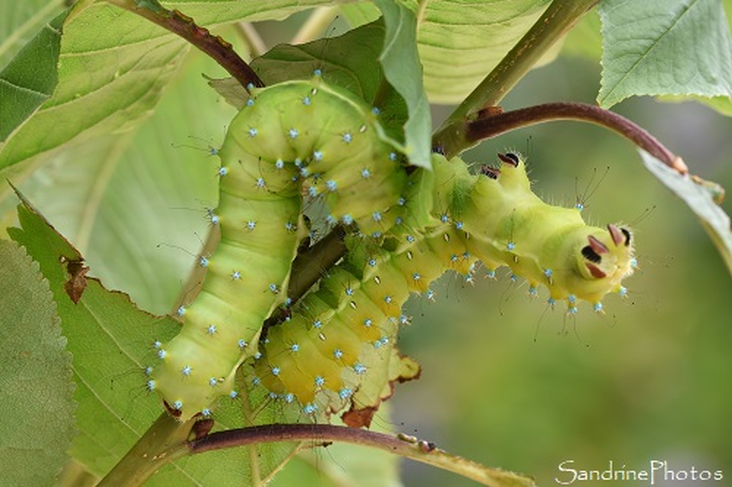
The green leaf near (123, 378) has a depth from the camera of 247 millimetres.
